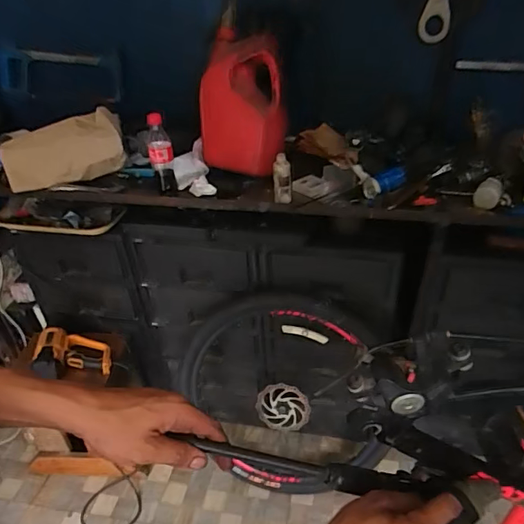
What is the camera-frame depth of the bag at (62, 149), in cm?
120.1
